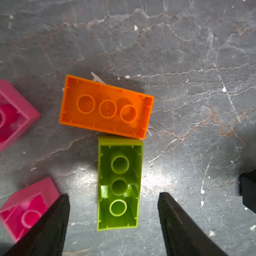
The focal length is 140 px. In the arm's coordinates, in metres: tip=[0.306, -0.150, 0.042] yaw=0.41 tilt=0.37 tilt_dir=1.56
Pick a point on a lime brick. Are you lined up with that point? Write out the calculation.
Lime brick: at (118, 183)
Going straight down, the gripper lands at: (112, 193)
Error right in the image ≈ 0.006 m
Error up in the image ≈ 0.005 m
Image right, in the arm's axes = (cos(yaw), sin(yaw)) = (cos(0.41), sin(0.41)) = (0.917, 0.399)
Image up, in the arm's axes = (-sin(yaw), cos(yaw)) = (-0.399, 0.917)
Move = error right · image right + error up · image up = 0.006 · (0.917, 0.399) + 0.005 · (-0.399, 0.917) = (0.004, 0.007) m
Goal = tip + move = (0.306, -0.150) + (0.004, 0.007) = (0.310, -0.143) m
Distance to move = √(0.004² + 0.007²) = 0.008 m
Lined up (within 0.02 m)? 0.008 < 0.02, so yes
